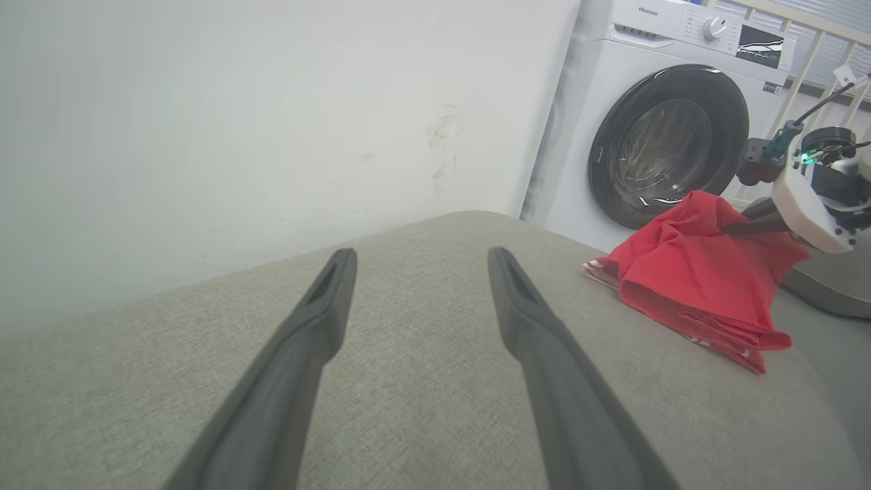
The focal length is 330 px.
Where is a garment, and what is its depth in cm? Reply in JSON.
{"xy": [691, 274], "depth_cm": 33.7}
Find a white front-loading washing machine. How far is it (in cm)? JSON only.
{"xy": [676, 70], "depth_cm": 84.2}
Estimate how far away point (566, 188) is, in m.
1.018
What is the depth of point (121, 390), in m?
0.178
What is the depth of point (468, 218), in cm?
54.2
